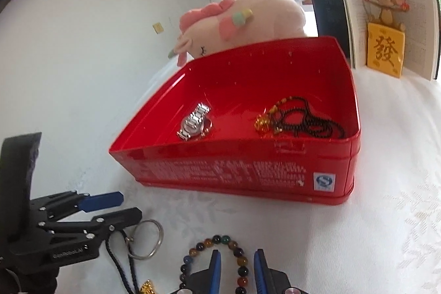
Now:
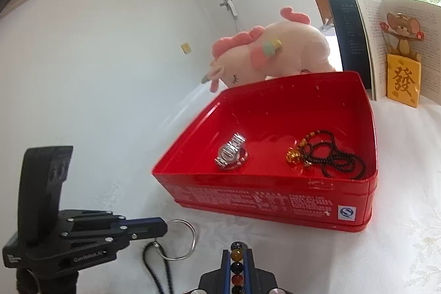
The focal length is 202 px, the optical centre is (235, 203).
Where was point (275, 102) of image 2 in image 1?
[244, 71]
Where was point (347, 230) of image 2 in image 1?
[326, 202]
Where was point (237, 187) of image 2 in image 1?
[195, 158]
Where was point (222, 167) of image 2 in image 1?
[185, 140]
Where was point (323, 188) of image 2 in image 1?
[293, 152]
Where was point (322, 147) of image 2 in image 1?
[295, 113]
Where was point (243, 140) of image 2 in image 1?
[207, 110]
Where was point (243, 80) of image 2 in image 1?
[211, 51]
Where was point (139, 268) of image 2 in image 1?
[103, 256]
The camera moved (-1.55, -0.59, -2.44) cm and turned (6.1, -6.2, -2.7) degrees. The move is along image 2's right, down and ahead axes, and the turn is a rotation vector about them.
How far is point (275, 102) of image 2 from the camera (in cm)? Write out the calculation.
In image 1: (244, 71)
Lens distortion: too large to triangulate
Depth by eye ≈ 32.4 cm
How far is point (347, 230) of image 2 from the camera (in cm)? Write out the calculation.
In image 1: (326, 202)
Lens distortion: too large to triangulate
Depth by eye ≈ 16.2 cm
